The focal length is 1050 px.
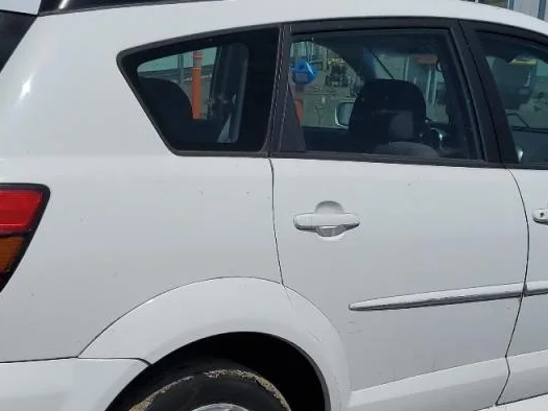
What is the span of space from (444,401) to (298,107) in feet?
3.80

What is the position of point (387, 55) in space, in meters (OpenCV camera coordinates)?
(0.40, -0.52, 3.69)

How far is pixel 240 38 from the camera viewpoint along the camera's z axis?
327 centimetres

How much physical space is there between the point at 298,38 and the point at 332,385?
3.63 ft

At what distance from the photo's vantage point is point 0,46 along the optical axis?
2.92 meters

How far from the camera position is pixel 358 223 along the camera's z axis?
10.7 ft

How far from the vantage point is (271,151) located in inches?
125

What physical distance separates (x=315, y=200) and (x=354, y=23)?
71cm

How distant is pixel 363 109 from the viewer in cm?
357

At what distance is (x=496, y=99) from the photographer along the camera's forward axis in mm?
3812

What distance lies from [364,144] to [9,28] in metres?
1.17

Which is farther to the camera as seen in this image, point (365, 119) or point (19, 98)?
point (365, 119)

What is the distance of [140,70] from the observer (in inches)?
118

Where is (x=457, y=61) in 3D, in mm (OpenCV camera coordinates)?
(656, -513, 3786)

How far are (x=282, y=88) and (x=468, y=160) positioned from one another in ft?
2.54

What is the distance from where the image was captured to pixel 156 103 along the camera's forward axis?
302cm

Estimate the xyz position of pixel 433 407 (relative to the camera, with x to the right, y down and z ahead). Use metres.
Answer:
(0.55, 0.70, 3.60)

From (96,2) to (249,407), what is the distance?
4.09 ft

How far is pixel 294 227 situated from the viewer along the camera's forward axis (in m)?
3.12
